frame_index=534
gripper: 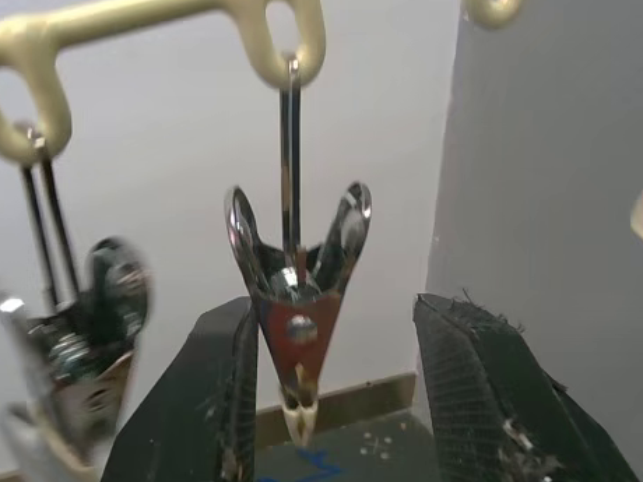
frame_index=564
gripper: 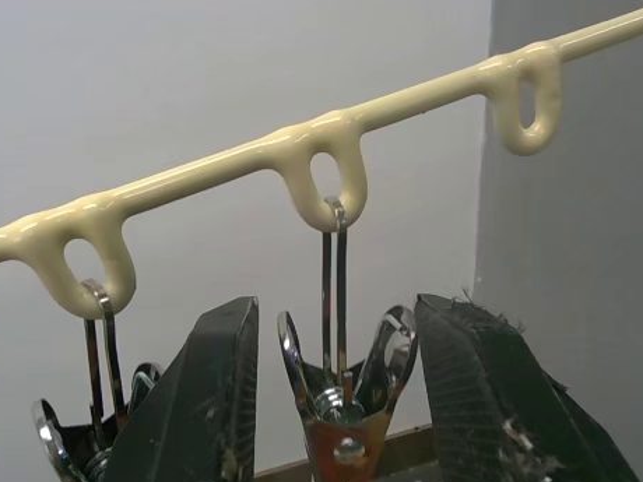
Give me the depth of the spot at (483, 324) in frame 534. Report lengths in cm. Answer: 8.3cm
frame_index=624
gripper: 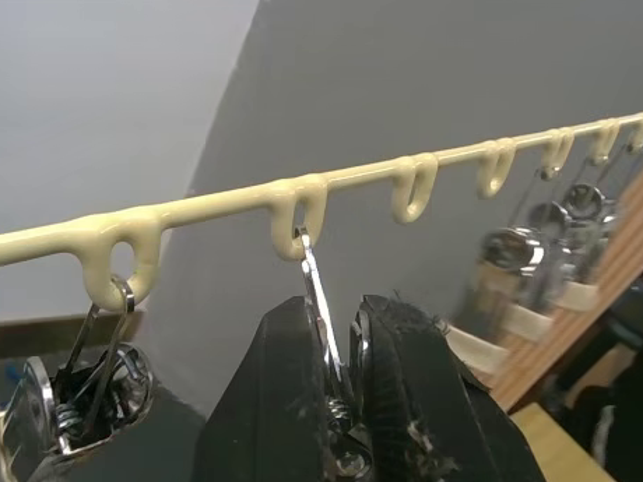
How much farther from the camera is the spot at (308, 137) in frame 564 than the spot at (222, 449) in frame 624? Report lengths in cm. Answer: 5.0cm
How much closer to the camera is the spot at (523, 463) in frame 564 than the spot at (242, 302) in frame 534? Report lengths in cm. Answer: 3.2cm
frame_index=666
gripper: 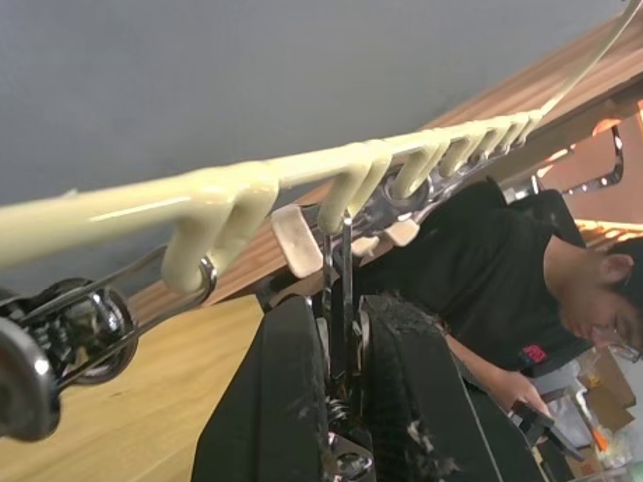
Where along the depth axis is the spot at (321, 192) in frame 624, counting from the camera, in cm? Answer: 11.6cm
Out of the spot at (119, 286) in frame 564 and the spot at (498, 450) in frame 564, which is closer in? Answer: the spot at (498, 450) in frame 564
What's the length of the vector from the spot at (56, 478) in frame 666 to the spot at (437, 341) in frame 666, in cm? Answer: 28.4cm
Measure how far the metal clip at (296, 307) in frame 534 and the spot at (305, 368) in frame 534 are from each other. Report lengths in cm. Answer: 1.2cm
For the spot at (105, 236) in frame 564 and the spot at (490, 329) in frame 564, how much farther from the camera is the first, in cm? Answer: 2.6cm
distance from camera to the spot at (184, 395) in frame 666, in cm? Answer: 41.4cm
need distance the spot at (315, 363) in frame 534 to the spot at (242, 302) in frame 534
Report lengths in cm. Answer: 2.5cm
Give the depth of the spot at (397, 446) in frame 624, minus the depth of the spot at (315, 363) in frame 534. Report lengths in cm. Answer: -4.3cm
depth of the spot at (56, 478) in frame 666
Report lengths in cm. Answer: 28.4cm
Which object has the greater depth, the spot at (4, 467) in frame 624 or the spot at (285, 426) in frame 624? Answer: the spot at (4, 467) in frame 624
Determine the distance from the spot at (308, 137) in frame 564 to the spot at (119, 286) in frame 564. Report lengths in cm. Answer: 5.0cm
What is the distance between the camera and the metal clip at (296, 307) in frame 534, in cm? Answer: 10.4cm
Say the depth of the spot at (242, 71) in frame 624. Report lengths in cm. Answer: 94.4cm
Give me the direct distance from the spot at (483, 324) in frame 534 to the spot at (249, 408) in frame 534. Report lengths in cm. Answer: 3.7cm
